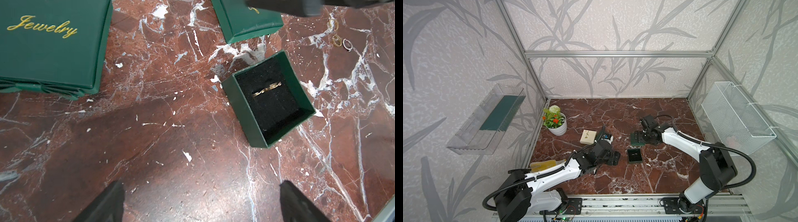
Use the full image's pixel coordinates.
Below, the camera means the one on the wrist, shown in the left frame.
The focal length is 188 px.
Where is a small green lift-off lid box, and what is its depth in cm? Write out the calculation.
Location: (267, 99)
Endpoints: (237, 117), (300, 85)
Apparent size = sqrt((300 - 237)**2 + (117 - 85)**2) = 71 px
Actual size ~ 8.7 cm
Distance from the camera = focal length * actual size / apparent size = 188 * 8.7 / 71 = 23.0 cm
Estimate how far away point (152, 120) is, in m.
0.19
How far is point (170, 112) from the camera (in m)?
0.20
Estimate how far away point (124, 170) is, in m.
0.17
